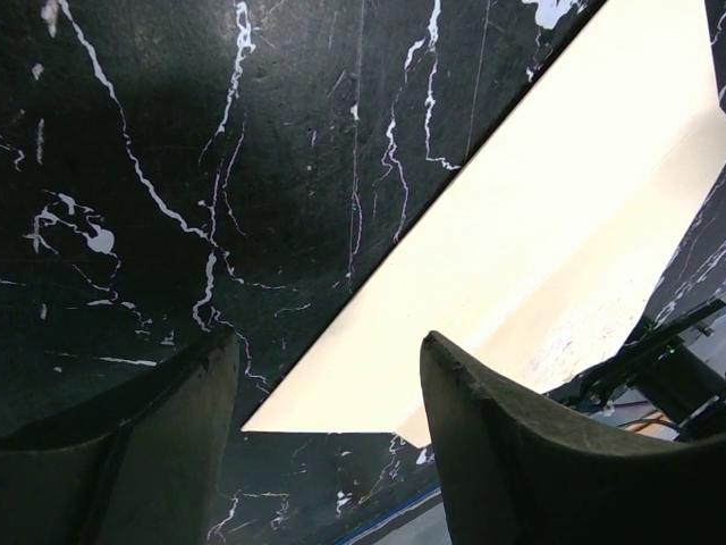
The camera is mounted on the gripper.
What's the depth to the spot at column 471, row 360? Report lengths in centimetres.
11.3 centimetres

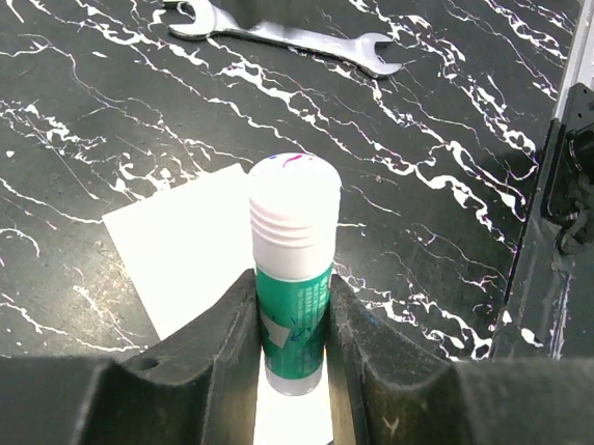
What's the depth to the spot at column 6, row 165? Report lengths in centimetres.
30.5 centimetres

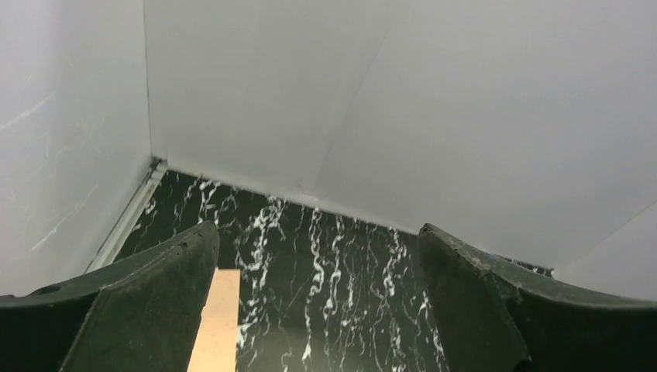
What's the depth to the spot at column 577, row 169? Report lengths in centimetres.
76.2 centimetres

